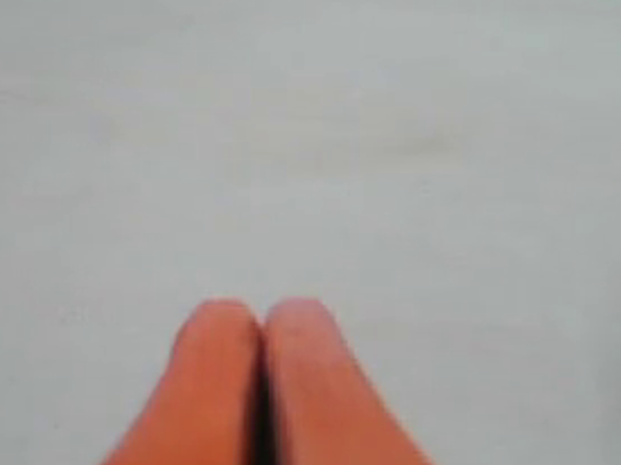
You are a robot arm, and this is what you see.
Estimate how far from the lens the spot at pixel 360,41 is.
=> Roughly 60.0 centimeters from the viewpoint.
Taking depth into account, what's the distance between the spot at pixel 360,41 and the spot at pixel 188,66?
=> That's roughly 9.6 centimeters.
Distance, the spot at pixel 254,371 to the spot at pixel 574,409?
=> Close to 31.0 centimeters.
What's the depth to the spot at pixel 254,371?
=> Somewhere near 10.1 centimeters.
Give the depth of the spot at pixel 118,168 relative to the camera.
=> Roughly 49.8 centimeters.
